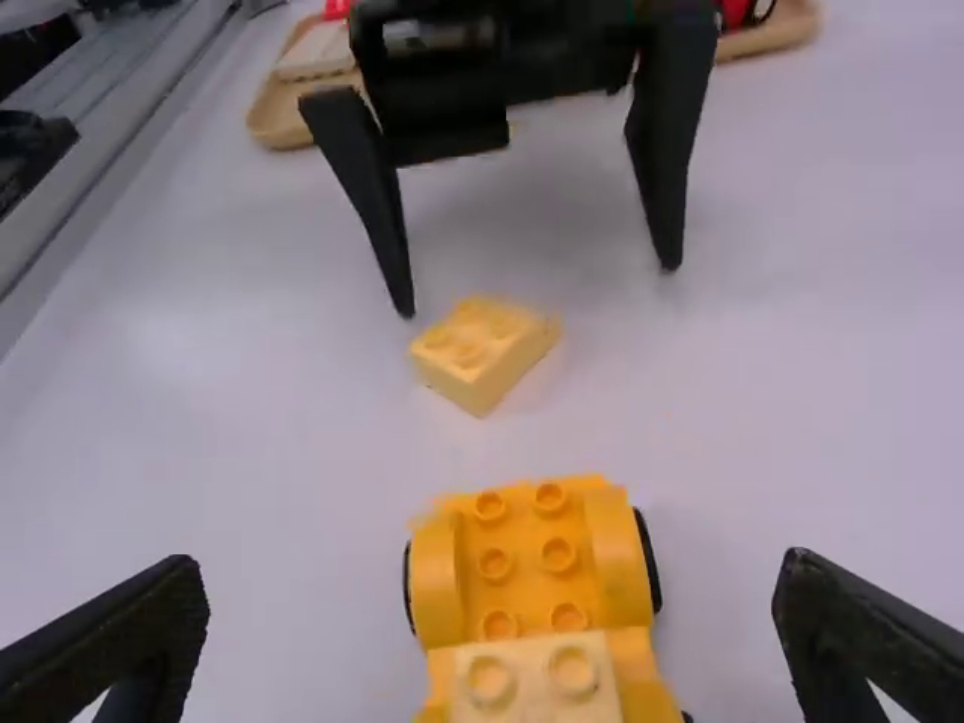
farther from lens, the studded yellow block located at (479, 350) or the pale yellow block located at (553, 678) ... the studded yellow block
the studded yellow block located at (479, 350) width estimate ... 42 mm
